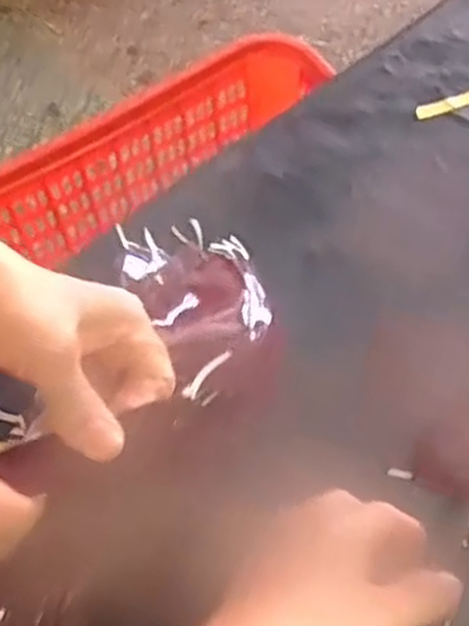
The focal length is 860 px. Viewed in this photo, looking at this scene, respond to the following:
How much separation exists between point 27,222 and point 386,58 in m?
0.651

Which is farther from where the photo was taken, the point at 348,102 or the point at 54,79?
the point at 54,79

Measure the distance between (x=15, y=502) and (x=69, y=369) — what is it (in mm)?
58

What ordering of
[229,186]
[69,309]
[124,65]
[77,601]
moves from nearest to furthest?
[69,309]
[77,601]
[229,186]
[124,65]

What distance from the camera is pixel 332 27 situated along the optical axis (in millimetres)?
1670

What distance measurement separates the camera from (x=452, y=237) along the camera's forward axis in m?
0.602

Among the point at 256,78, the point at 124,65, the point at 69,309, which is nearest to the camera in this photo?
the point at 69,309

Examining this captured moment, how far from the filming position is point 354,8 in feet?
5.461

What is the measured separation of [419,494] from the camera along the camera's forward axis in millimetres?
513

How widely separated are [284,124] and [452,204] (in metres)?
0.139

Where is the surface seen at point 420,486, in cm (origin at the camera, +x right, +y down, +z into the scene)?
(11.0, 10.1, 51.6)

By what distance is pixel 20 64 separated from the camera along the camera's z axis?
4.991 feet

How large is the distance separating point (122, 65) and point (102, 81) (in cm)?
4.4

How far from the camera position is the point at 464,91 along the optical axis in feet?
2.133

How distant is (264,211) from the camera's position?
60.8 cm

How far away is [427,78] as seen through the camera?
0.658 meters

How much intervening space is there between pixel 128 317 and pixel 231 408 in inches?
5.70

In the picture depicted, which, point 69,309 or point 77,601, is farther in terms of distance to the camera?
point 77,601

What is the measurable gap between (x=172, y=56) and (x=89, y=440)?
1.239 m

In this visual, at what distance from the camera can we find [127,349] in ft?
1.331

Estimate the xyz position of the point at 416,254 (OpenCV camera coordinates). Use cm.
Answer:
(12.8, -4.1, 59.9)

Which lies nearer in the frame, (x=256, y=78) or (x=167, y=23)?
(x=256, y=78)

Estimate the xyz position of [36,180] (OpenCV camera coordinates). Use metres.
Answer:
(-0.263, -0.177, 1.140)
